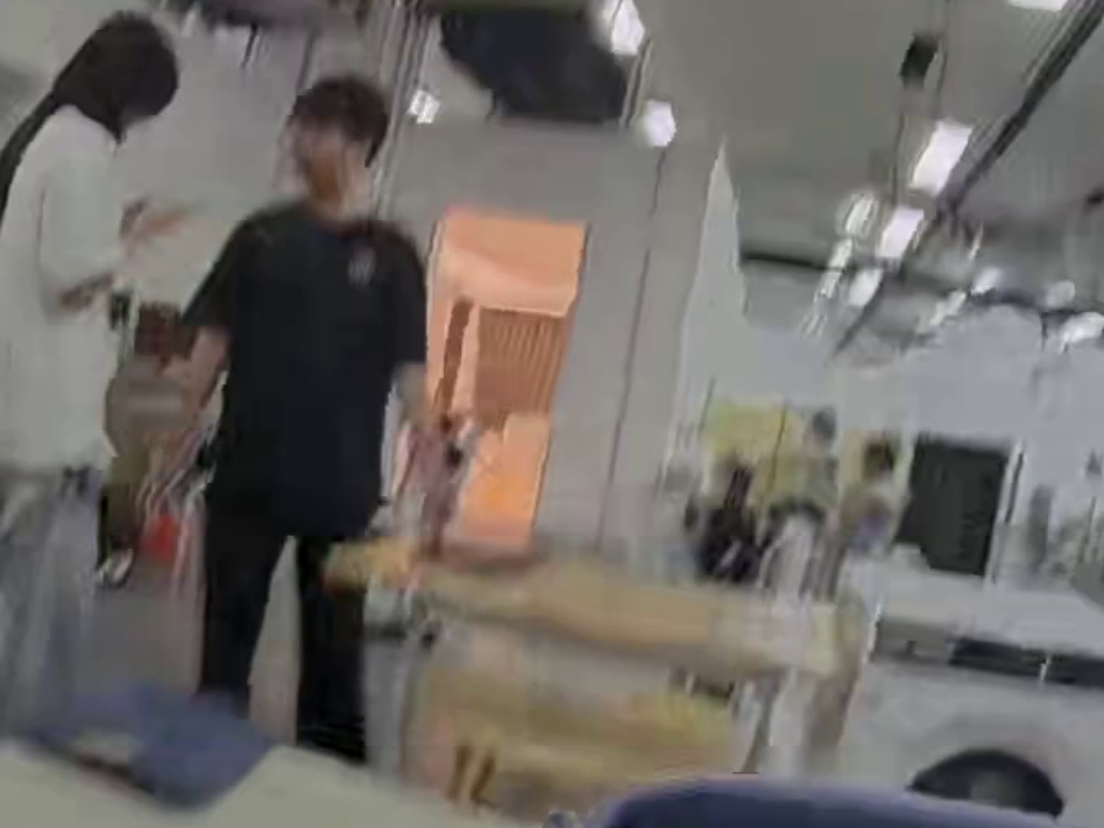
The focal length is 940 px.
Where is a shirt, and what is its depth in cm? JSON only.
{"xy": [324, 303], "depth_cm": 214.9}
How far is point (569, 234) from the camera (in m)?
6.85
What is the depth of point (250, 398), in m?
2.14
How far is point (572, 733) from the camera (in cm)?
192.2
